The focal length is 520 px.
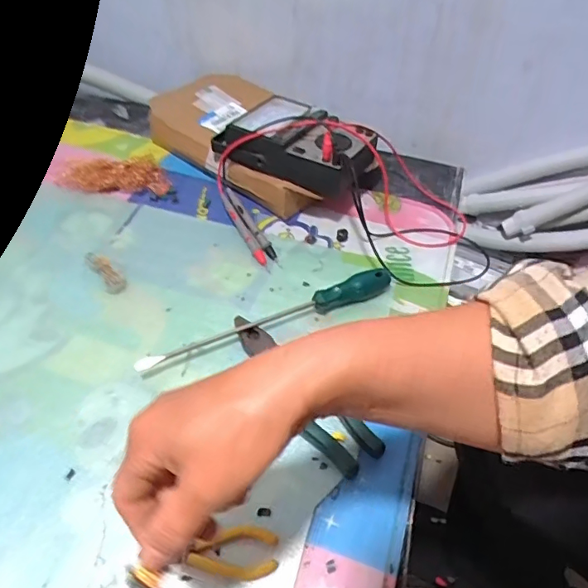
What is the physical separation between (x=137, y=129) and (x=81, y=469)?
1.843 feet

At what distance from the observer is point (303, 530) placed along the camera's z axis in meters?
0.426

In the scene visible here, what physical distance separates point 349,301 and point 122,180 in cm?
35.1

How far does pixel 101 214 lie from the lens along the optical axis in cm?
67.1

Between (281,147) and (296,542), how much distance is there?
428 millimetres

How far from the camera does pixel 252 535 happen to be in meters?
0.421

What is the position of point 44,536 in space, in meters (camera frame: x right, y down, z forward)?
(-0.200, 0.194, 0.416)

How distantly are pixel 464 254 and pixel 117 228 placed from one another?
21.13 inches

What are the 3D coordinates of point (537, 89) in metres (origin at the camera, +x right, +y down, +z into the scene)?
(0.385, -0.324, 0.820)

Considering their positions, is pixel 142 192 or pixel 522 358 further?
pixel 142 192

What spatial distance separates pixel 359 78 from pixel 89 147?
1.504 ft

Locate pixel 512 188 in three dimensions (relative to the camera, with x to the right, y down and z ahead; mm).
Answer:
(355, -172, 845)

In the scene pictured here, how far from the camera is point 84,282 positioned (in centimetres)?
59.4

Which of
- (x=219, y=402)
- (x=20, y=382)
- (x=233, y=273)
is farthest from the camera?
(x=233, y=273)

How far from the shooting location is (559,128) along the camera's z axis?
894mm

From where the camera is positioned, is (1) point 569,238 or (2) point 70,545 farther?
(1) point 569,238

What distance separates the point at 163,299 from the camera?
1.921 feet

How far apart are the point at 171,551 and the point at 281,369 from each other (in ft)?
0.345

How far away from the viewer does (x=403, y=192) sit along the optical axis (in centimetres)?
75.3

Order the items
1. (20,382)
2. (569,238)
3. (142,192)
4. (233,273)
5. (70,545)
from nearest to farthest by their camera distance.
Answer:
(70,545), (20,382), (233,273), (142,192), (569,238)

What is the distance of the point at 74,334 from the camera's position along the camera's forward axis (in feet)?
1.793

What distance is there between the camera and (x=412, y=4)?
733mm

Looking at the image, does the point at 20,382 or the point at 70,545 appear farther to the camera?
the point at 20,382
